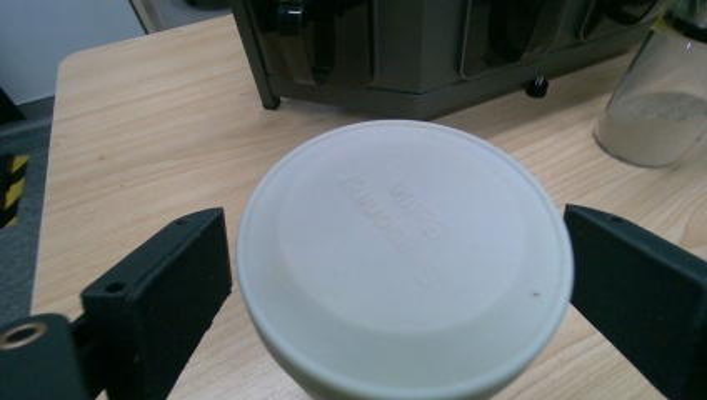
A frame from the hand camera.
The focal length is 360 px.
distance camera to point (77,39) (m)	1.484
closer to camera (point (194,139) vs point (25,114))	point (194,139)
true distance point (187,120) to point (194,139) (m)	0.033
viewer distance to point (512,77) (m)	0.299
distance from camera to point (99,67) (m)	0.422
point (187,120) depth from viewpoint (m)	0.341
